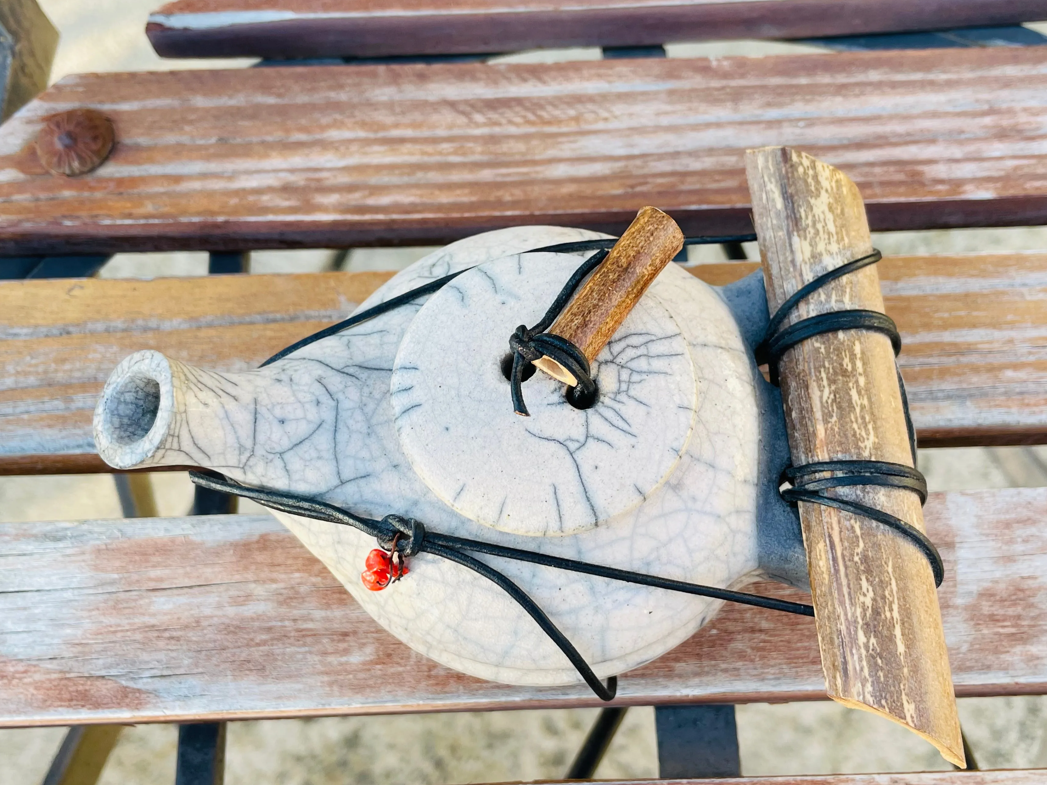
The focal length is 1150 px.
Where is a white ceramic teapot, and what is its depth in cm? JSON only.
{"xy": [501, 462], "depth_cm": 22.5}
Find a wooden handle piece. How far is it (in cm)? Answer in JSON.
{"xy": [853, 427], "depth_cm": 24.7}
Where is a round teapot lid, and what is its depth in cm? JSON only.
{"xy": [558, 434], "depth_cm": 22.4}
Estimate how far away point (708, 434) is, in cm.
24.6
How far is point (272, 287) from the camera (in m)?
0.34
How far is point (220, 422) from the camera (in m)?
0.23
